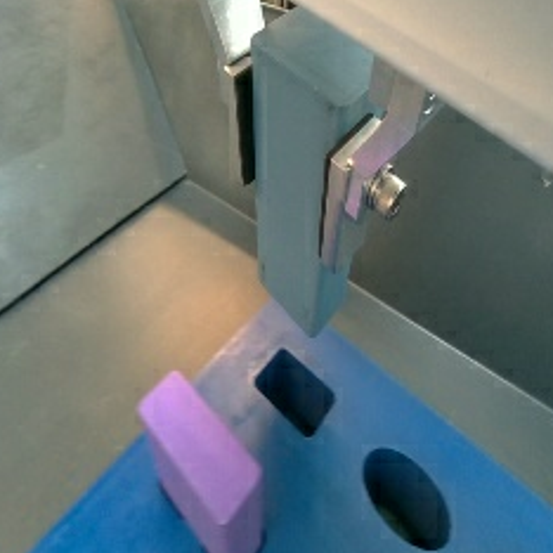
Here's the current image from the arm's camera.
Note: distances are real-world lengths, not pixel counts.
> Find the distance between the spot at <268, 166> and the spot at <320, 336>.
~0.115 metres
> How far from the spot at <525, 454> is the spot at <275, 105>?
~0.252 metres
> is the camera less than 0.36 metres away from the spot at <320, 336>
yes
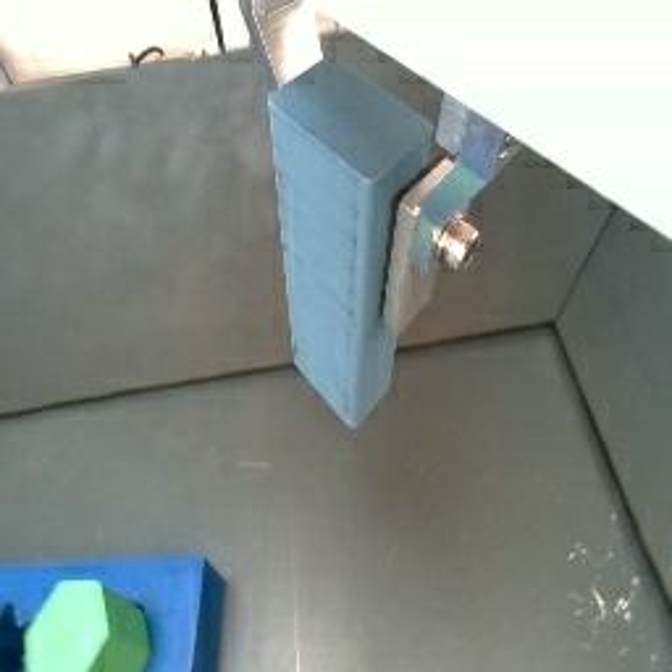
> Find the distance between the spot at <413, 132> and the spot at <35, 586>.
~0.304 metres
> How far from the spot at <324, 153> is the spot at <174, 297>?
~0.285 metres
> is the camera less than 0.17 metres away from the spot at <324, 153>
yes
